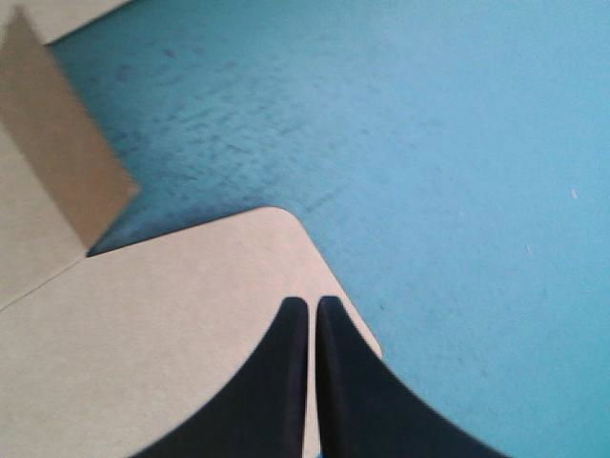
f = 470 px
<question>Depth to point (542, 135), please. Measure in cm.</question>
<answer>About 31.6 cm</answer>
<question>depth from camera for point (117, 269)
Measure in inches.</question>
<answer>About 9.7 in</answer>
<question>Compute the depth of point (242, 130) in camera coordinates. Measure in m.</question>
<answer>About 0.261 m</answer>
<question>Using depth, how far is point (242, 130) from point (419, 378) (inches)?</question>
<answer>About 7.4 in</answer>
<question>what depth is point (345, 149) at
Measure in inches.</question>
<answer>About 11.0 in</answer>
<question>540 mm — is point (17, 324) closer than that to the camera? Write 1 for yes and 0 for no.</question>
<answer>1</answer>
